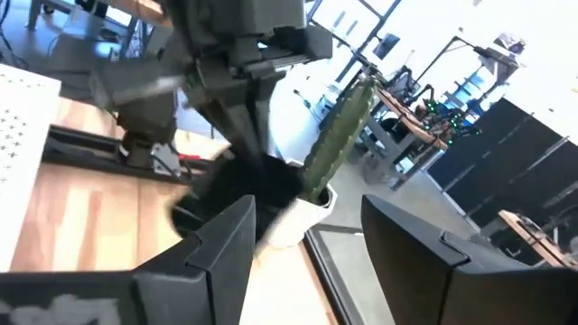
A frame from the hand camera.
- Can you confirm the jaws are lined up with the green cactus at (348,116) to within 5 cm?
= No.
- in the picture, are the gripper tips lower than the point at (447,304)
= No.
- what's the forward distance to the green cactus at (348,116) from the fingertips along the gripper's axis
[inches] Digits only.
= 16.0
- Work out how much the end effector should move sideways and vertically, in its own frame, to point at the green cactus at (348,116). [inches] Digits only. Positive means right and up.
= 3.7, -2.1
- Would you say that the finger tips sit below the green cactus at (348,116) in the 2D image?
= Yes.
